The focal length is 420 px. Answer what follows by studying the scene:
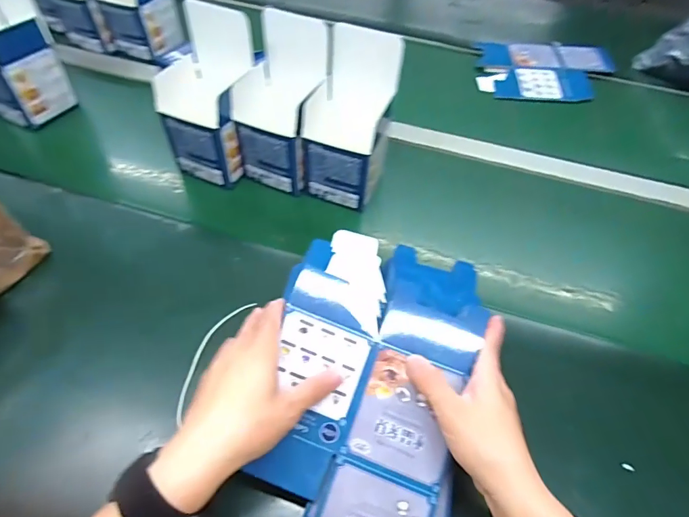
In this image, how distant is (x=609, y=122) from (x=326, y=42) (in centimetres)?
55.3

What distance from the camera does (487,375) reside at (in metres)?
0.314

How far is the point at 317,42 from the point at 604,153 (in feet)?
1.803

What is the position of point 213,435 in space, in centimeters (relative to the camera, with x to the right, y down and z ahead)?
(-8.1, 10.9, 26.0)

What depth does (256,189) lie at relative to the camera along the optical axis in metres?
0.545

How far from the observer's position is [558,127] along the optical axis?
0.719 metres

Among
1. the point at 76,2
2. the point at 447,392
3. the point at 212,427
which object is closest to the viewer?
the point at 212,427

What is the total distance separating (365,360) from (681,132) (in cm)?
77.6

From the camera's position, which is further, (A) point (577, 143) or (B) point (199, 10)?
(A) point (577, 143)

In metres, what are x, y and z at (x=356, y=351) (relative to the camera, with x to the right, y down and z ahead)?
(0.010, 0.075, 0.342)

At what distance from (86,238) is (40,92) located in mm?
240

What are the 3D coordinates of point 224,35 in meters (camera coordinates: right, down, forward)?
(-0.133, -0.248, 0.469)

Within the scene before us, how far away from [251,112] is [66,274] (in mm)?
287

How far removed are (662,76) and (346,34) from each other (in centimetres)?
61.1

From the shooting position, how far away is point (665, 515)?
356 millimetres

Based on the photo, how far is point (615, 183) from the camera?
0.601m

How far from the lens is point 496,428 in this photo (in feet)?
0.931

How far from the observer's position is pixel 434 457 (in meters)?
0.320

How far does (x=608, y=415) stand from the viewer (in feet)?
1.267

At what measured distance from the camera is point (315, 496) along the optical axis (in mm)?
317

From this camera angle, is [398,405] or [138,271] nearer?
[398,405]

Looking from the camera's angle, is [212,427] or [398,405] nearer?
[212,427]

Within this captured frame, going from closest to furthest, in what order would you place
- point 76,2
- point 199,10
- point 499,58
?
point 199,10
point 76,2
point 499,58
